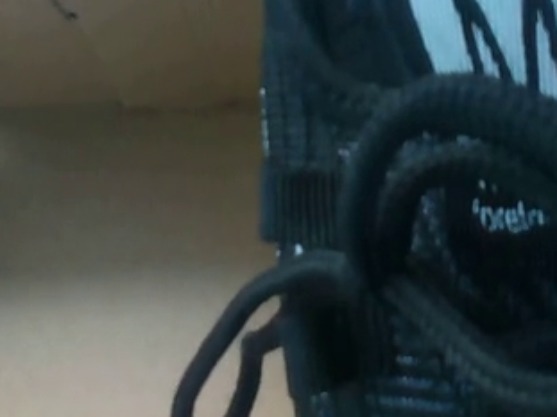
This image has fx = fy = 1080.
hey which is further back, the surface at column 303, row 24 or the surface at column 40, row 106 surface at column 40, row 106
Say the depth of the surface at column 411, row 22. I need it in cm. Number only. 10.9
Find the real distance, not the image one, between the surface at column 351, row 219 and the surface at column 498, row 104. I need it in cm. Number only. 2.1
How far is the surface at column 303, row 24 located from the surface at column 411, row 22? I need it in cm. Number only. 3.3
